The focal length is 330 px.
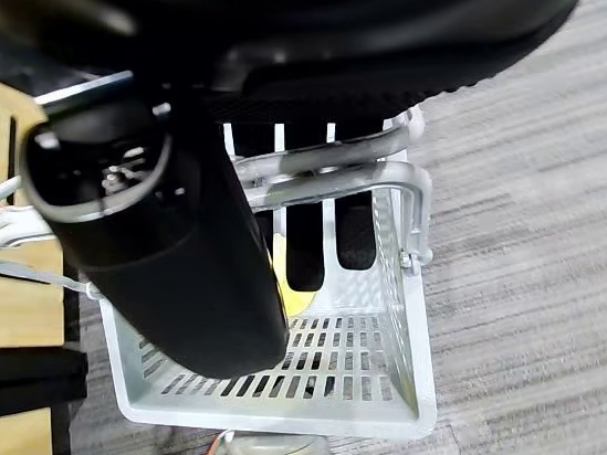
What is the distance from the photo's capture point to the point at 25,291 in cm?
53.9

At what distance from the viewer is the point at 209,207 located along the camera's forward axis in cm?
6.0

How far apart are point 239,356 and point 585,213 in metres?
0.688

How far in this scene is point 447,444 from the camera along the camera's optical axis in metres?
0.516

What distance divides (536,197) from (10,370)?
0.883 metres

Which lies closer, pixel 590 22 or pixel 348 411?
pixel 348 411

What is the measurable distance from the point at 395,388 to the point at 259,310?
274 mm

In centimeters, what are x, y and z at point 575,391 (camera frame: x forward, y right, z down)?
(51.1, 39.4, 23.9)

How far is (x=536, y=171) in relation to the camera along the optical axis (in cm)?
60.9

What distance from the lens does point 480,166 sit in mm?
626

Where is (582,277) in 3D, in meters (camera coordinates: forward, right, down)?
(0.553, 0.434, 0.079)

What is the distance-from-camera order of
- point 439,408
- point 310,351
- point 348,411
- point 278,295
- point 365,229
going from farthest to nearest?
point 439,408 > point 310,351 > point 348,411 > point 365,229 > point 278,295

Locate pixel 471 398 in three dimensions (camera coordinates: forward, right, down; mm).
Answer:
(527, 253, 259)

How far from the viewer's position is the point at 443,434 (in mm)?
520

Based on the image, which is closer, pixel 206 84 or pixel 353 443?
pixel 206 84

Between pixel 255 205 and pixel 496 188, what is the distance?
62.2cm

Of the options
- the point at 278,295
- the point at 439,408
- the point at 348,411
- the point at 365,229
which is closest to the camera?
the point at 278,295

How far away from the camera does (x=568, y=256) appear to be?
56.4 cm

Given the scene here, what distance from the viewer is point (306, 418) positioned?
286mm

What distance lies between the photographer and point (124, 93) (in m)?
0.050

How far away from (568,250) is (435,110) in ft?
1.087

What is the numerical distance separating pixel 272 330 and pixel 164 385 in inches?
11.69
